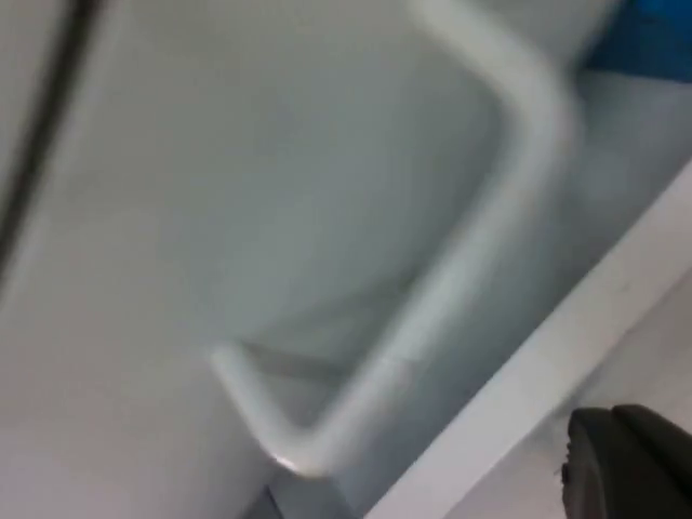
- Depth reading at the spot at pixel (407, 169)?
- It's 11.2 centimetres away.
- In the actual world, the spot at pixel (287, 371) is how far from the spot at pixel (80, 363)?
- I get 4.1 centimetres.
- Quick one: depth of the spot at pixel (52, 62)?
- Somewhere near 7.5 centimetres.
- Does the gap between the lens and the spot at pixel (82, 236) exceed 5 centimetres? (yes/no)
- Yes.
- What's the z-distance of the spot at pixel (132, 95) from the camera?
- That's 8.1 centimetres.
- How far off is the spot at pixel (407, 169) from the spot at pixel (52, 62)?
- Roughly 5.7 centimetres in a straight line.
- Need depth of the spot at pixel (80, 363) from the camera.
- The spot at pixel (80, 363) sits about 10.5 centimetres away.
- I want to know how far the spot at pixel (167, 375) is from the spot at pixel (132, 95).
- Around 5.4 centimetres, point to point.
